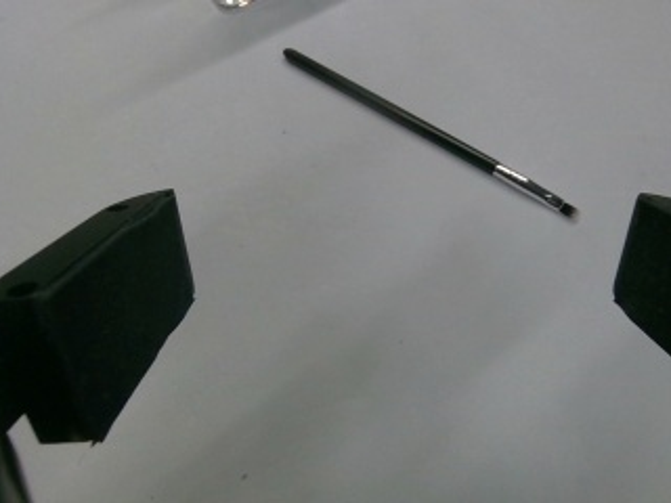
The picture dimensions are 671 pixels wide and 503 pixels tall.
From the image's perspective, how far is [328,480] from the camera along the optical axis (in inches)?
5.49

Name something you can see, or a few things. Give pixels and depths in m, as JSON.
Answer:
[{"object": "paintbrush", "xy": [426, 130], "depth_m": 0.195}]

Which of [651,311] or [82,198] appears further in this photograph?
[82,198]

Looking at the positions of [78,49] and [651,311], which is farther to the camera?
[78,49]

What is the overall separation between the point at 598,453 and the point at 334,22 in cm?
22.1

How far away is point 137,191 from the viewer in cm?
19.1

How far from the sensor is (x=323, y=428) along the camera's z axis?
146 mm

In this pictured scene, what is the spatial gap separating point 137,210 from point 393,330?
0.327 ft

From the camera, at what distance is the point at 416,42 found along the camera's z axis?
0.222m

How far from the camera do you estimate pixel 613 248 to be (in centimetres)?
16.7

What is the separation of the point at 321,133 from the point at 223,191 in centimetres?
4.9

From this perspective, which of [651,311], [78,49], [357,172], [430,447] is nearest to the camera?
[651,311]

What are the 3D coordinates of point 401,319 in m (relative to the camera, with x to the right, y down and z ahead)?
(0.024, 0.024, 0.160)

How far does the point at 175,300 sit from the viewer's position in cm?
8.9

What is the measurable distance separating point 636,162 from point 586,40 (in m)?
0.076

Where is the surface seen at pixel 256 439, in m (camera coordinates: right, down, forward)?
(-0.025, 0.059, 0.147)

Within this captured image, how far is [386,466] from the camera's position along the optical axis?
140 millimetres

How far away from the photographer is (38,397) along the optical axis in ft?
0.212
